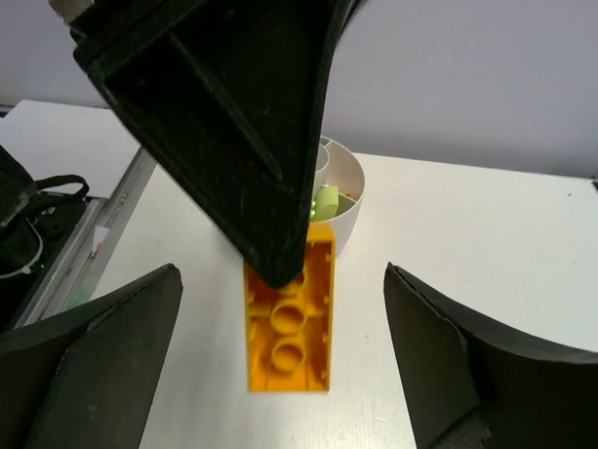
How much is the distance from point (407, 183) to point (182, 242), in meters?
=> About 0.324m
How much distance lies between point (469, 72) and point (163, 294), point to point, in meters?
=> About 0.548m
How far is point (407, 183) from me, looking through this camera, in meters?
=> About 0.558m
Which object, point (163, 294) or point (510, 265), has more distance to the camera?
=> Point (510, 265)
